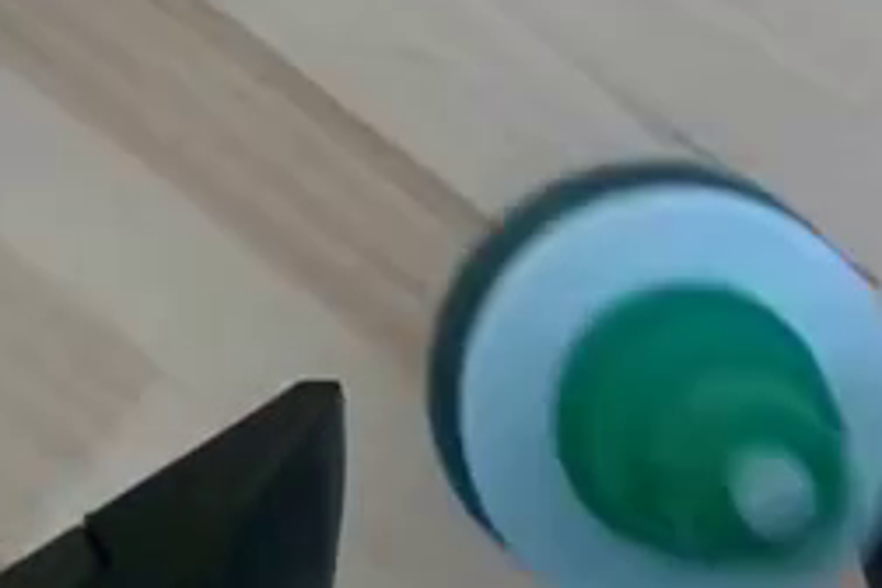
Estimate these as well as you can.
How broad is the green cap? Report lengths in centimeters.
Answer:
roughly 1.6 cm
What's the camera's distance to the green cap? Report lengths in centimeters.
Answer:
It's roughly 6.0 cm from the lens.
